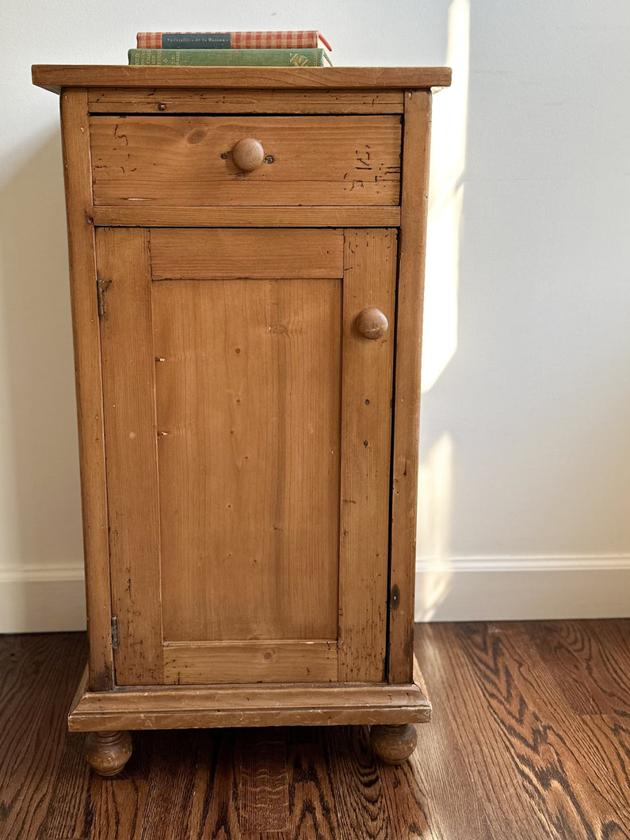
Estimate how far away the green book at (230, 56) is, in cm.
116.5
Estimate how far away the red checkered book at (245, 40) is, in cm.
120.8
